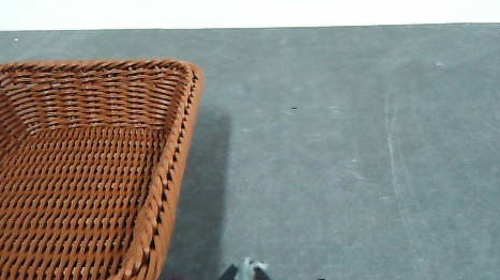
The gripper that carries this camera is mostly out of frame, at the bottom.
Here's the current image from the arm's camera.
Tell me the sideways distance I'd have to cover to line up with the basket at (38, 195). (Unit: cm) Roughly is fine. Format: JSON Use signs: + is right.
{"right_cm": -15}

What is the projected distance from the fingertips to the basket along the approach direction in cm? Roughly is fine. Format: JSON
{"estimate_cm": 20}

